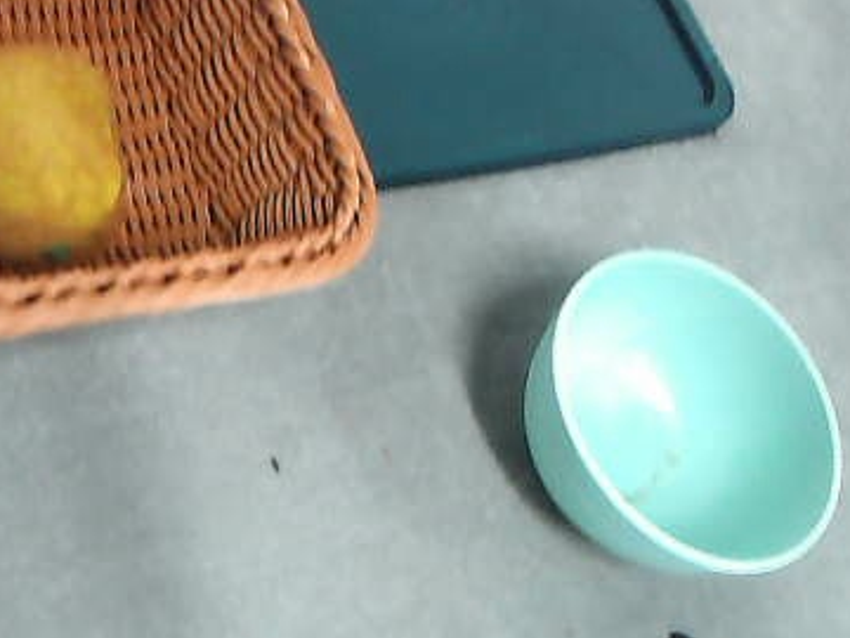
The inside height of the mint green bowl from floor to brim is 54 mm.
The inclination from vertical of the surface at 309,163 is 24°.
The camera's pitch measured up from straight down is 39°.
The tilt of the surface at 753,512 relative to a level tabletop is 63°.
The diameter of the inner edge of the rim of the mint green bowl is 114 mm.
